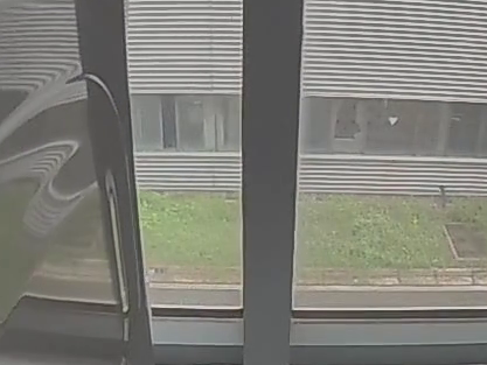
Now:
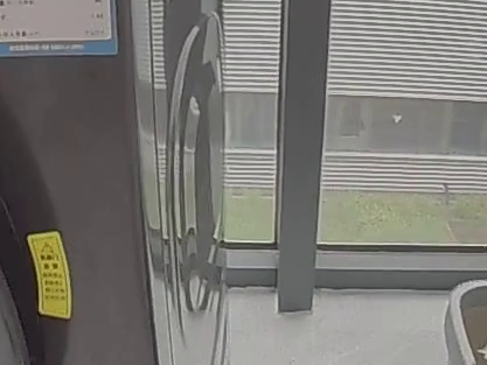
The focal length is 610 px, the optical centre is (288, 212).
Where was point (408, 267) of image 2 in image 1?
[402, 339]
